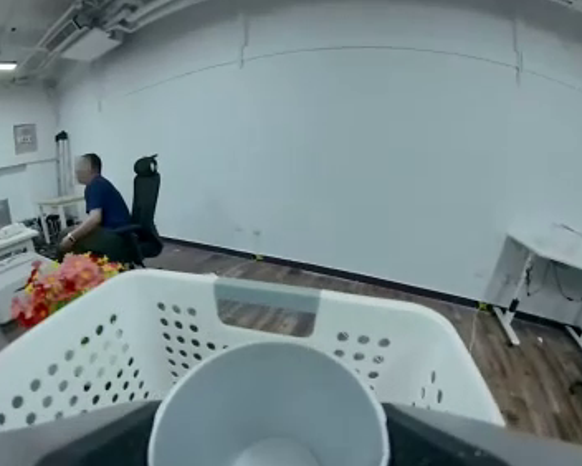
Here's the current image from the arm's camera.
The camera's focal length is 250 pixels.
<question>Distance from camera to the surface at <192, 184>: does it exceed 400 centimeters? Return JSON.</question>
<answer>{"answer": false}</answer>
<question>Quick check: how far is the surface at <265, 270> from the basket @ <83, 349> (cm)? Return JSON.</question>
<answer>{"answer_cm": 243}</answer>
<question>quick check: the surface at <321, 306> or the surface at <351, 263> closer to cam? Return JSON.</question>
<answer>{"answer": "surface at <321, 306>"}</answer>
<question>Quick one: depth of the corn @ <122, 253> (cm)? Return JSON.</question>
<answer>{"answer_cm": null}</answer>
